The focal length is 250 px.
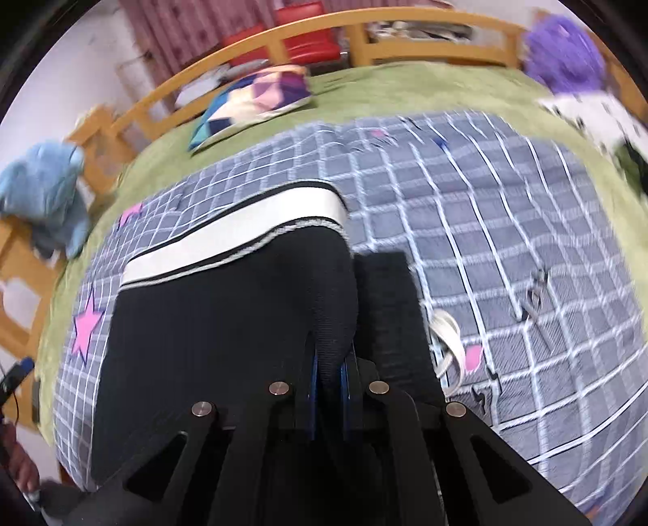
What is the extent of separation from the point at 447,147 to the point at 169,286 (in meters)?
0.36

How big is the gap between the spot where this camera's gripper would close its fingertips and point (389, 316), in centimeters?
3.8

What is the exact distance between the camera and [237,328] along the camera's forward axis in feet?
0.49

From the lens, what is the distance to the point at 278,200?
161 millimetres

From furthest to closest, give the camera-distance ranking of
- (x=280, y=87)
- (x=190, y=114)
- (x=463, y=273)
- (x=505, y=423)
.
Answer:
(x=190, y=114) > (x=280, y=87) > (x=463, y=273) > (x=505, y=423)

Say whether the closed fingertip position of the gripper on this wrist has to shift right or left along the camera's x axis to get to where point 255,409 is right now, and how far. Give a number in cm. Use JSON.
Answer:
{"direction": "left", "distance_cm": 2.3}

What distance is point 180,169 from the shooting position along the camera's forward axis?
1.747ft

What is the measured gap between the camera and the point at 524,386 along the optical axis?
13.4 cm

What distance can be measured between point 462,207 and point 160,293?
0.32m

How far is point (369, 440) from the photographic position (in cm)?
6.1

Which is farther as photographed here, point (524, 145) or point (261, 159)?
point (261, 159)

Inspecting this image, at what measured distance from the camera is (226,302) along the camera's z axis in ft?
0.53

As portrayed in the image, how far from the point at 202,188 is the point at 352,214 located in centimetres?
31.3

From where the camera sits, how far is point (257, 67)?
1.19 metres

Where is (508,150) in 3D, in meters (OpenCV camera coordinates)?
(0.237, -0.166, 0.236)

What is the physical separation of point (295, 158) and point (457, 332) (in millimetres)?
332

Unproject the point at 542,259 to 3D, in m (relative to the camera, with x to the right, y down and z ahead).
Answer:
(0.211, -0.016, 0.179)

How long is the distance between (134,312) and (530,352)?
368mm

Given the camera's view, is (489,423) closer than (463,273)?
Yes

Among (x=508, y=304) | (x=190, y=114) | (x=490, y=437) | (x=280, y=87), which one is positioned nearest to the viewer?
(x=490, y=437)

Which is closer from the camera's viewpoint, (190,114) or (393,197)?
(393,197)

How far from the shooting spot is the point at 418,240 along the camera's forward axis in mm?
234

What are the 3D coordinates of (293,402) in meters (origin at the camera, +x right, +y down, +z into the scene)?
(-0.012, 0.041, 0.073)

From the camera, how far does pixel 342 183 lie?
0.29 meters

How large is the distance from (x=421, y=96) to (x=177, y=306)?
62.6cm

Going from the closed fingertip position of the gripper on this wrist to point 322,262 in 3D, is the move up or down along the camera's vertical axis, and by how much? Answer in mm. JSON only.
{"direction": "up", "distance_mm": 43}

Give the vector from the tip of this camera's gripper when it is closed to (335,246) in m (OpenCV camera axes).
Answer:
(0.002, -0.052, 0.001)
